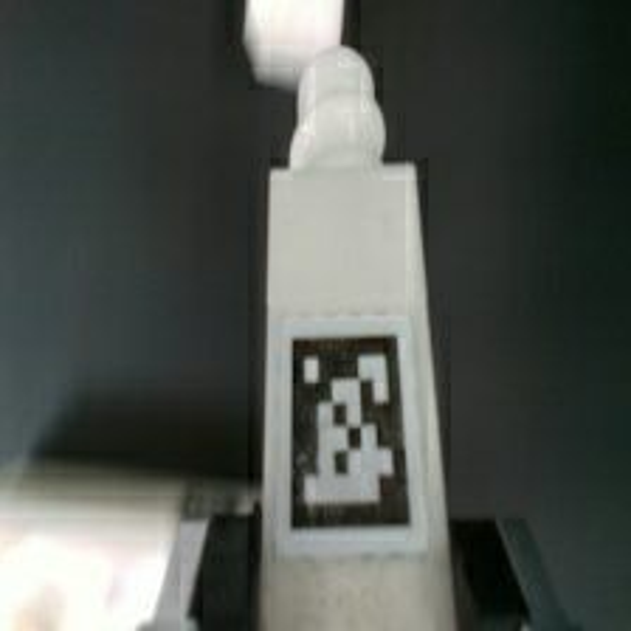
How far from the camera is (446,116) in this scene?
18.3 cm

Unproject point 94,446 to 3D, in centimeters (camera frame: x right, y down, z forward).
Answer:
(-9.5, 3.2, 18.9)

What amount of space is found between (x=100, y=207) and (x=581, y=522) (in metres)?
0.220

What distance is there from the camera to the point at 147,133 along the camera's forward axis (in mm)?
181

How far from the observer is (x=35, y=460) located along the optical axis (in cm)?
18.8

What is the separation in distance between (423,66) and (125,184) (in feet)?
0.411

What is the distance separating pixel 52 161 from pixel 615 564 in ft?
0.854

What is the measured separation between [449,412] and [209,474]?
10.4cm

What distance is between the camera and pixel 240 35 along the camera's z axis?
181 mm

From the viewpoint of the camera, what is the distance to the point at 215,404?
7.43 inches

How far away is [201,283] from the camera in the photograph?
0.611 ft

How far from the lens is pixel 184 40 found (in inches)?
7.02

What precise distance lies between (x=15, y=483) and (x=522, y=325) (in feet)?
0.715

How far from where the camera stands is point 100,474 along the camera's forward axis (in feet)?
0.620

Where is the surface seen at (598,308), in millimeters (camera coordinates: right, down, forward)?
(119, -1, 191)

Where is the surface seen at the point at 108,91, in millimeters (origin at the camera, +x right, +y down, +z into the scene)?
(-86, -50, 181)

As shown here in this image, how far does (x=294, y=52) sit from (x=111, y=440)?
119 mm

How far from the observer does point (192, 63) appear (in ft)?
0.588
